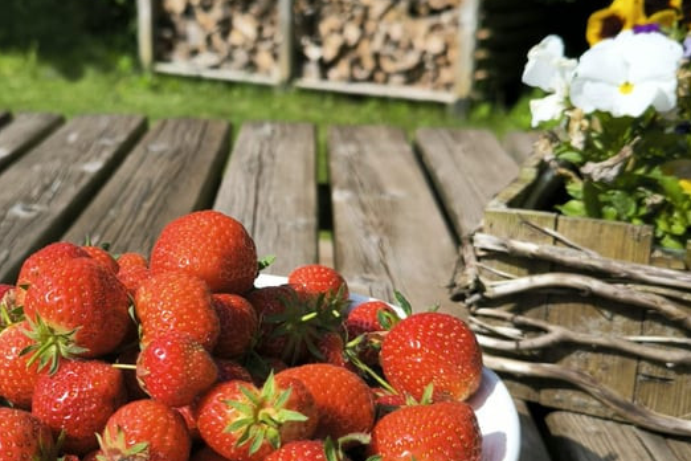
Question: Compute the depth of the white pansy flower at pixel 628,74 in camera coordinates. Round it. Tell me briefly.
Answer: Approximately 0.63 m.

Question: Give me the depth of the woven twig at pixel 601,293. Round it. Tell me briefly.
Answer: 0.64 m, roughly.

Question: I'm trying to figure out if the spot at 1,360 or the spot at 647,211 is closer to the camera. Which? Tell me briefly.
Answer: The closer one is the spot at 1,360.

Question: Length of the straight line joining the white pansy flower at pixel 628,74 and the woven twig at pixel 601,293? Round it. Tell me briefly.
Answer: About 0.09 m.

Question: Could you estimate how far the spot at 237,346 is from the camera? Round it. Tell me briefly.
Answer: 0.57 m, roughly.

